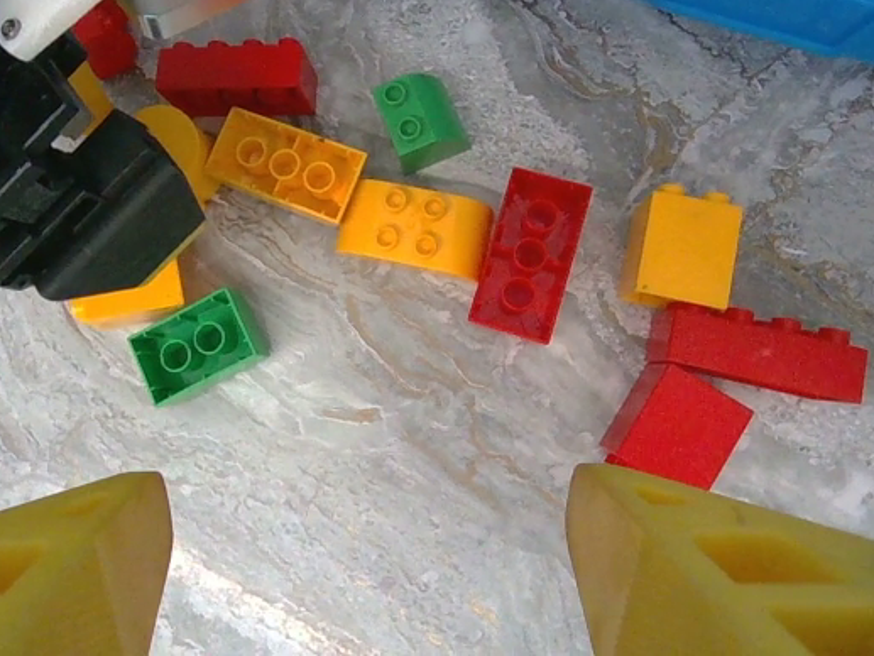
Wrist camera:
For the fingers to line up with the green lego located at (x=212, y=338), the hand should shift 6.3 cm to the left.
The yellow brick located at (x=685, y=237) lies to the gripper's right.
To line up with the red lego located at (x=541, y=217), the gripper must shift right.
Depth-wise, along the approach, the red lego located at (x=541, y=217) lies in front of the fingers by 17.1 cm.
